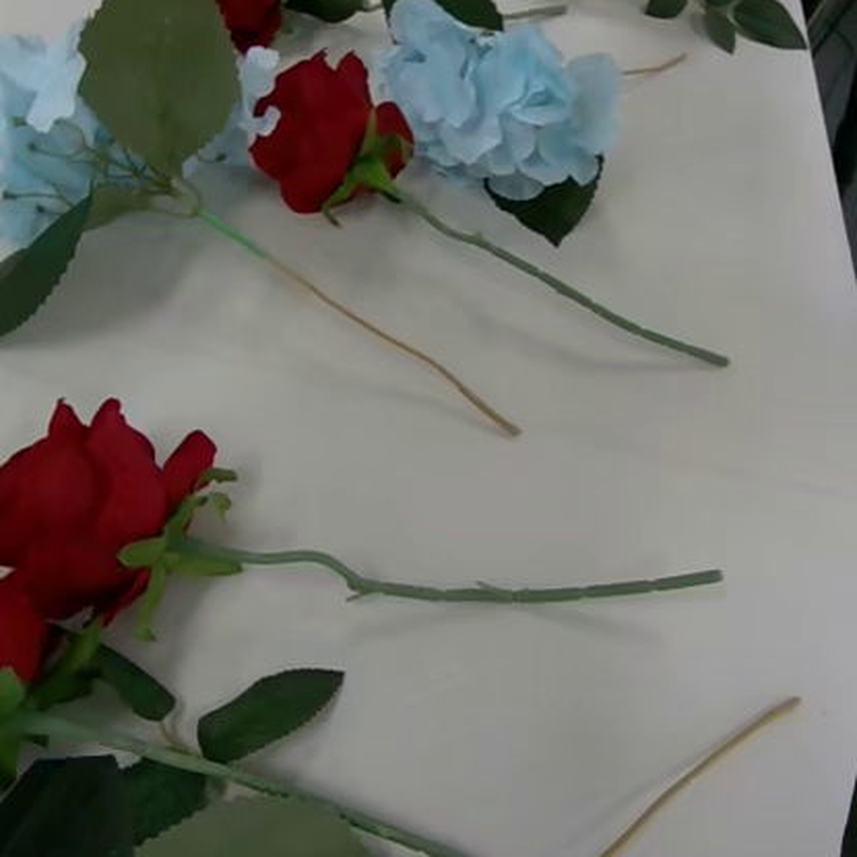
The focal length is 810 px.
the bloom @ column 517, row 114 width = 0.096 m.
the bloom @ column 517, row 114 longest visible dimension = 0.147 m.
estimated 3D distance, the serrated leaf @ column 160, row 62 to the thin stem @ column 205, row 215 = 0.087 m.
